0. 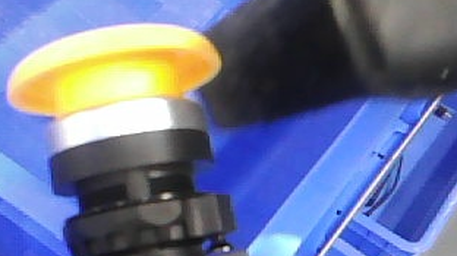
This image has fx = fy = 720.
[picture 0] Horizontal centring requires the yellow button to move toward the right.
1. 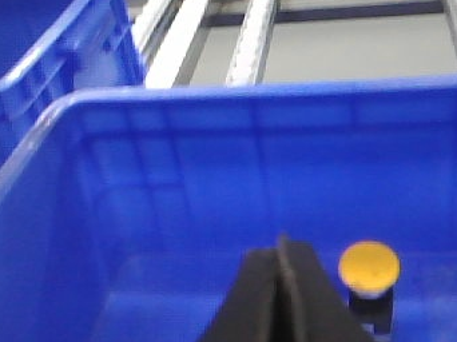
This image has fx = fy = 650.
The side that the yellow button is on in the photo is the right.
